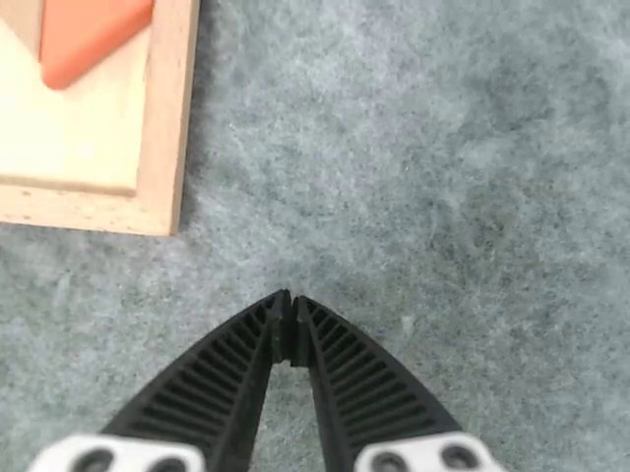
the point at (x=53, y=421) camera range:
12.7 cm
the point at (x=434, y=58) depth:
13.7 cm
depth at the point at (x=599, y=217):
14.3 cm
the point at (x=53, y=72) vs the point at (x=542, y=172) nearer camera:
the point at (x=53, y=72)
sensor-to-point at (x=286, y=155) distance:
13.2 cm
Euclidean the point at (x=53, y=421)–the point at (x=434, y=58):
15.4 cm
